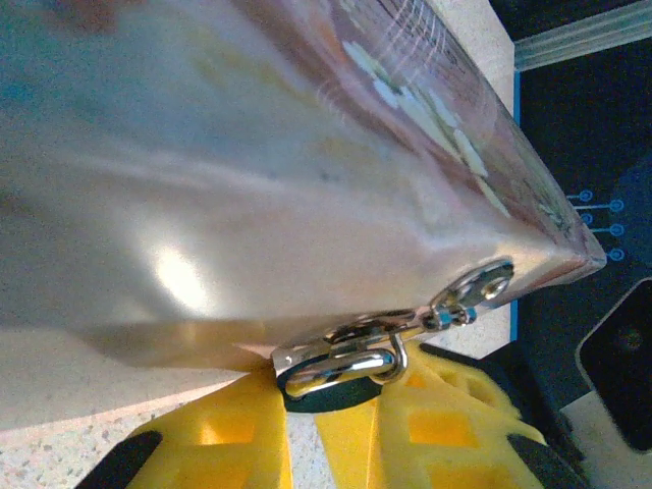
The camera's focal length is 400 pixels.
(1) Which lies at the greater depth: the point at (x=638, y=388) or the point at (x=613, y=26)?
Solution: The point at (x=613, y=26)
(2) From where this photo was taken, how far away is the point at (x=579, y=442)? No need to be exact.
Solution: 0.15 m
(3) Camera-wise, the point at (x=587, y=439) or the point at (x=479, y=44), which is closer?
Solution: The point at (x=587, y=439)
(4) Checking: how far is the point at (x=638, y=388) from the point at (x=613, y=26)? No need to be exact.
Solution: 0.68 m
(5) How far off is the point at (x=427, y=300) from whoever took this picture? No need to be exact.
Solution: 0.08 m
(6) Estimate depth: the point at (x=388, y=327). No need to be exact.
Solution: 0.08 m
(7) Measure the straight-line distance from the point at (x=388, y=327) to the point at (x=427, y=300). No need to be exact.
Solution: 0.01 m
